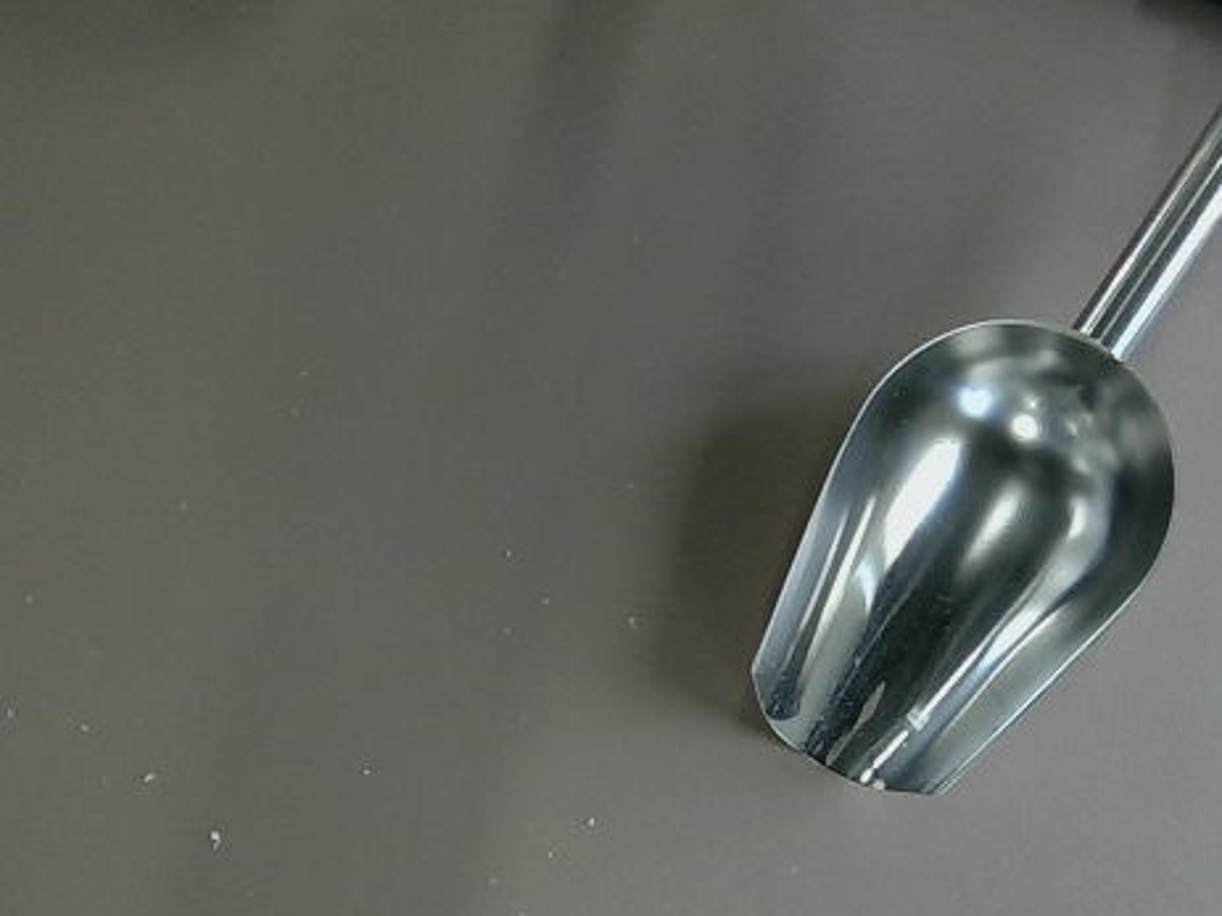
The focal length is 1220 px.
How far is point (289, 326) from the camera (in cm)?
37.5
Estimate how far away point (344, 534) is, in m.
0.374
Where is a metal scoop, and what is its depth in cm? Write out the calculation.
Position in the image: (991, 510)
Opposite edges: (923, 349), (1171, 473)
Span in pixels = √((1171 - 923)² + (473 - 349)²) = 277 px
Real span ≈ 8.0 cm
Depth = focal length × real span / span in pixels = 1220 × 8.0 / 277 = 35.2 cm
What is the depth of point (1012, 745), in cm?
38.7
